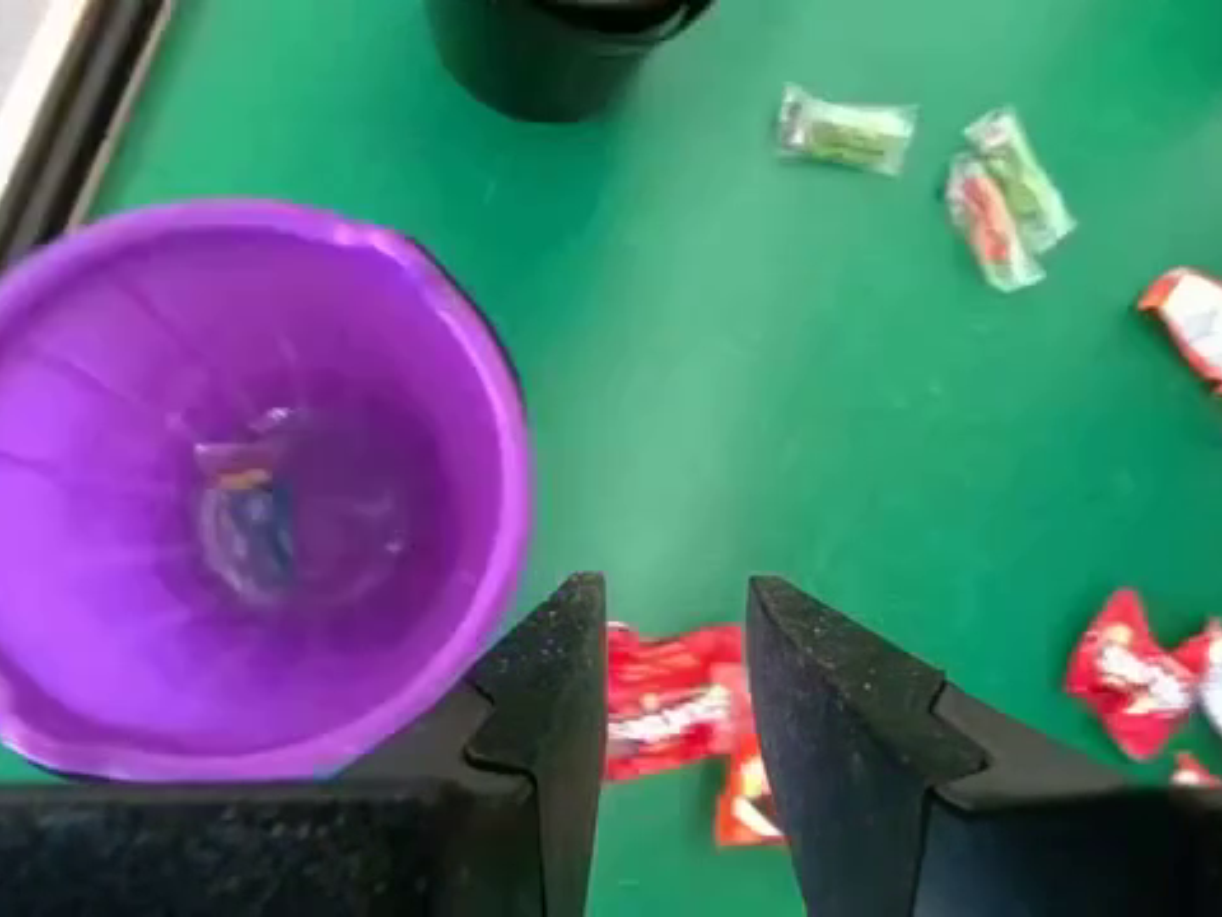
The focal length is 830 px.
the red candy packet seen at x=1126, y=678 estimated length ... 68 mm
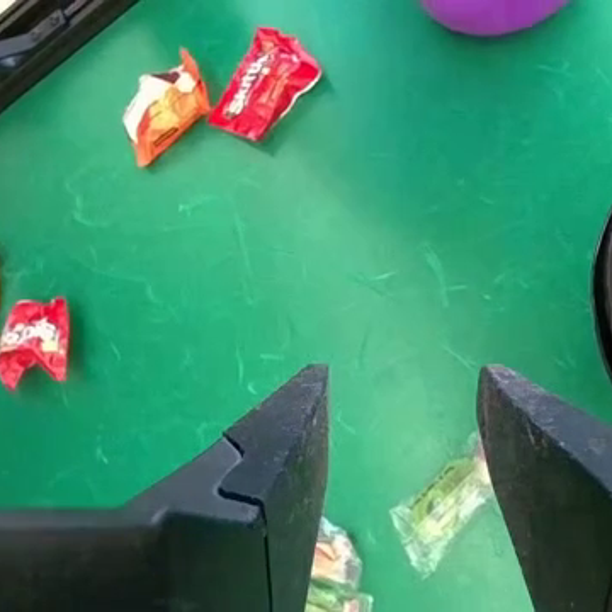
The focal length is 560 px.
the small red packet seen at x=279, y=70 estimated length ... 77 mm
